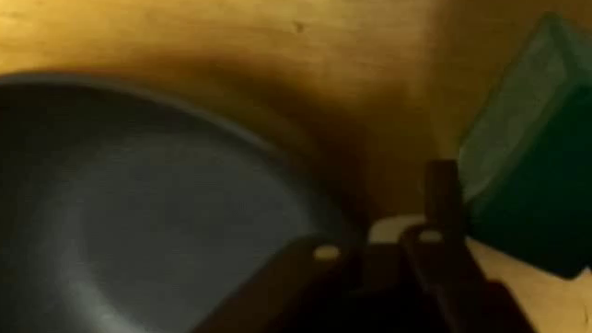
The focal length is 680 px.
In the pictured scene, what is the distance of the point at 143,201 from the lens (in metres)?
0.240

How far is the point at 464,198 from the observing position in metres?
0.143

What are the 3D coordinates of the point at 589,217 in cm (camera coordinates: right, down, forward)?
(6.0, 1.1, 13.2)

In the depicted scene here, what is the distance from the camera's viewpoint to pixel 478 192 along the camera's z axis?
0.454 ft

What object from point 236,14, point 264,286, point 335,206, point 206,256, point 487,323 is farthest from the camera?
point 206,256

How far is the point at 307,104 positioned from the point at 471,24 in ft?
0.186

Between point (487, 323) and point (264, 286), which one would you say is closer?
point (487, 323)

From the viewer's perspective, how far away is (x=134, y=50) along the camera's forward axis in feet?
0.729

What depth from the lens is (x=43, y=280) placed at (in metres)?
0.252

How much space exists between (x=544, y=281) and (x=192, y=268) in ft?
0.400

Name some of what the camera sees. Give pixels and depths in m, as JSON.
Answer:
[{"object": "green block", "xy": [580, 150], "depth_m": 0.124}]

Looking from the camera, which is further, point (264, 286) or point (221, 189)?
point (221, 189)

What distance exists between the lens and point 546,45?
0.460 feet

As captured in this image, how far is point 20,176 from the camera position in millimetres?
237

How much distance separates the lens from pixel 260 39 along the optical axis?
8.30 inches

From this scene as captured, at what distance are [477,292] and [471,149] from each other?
65 mm

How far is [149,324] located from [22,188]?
6.5 centimetres

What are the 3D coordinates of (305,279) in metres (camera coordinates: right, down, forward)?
(0.002, 0.018, 0.111)
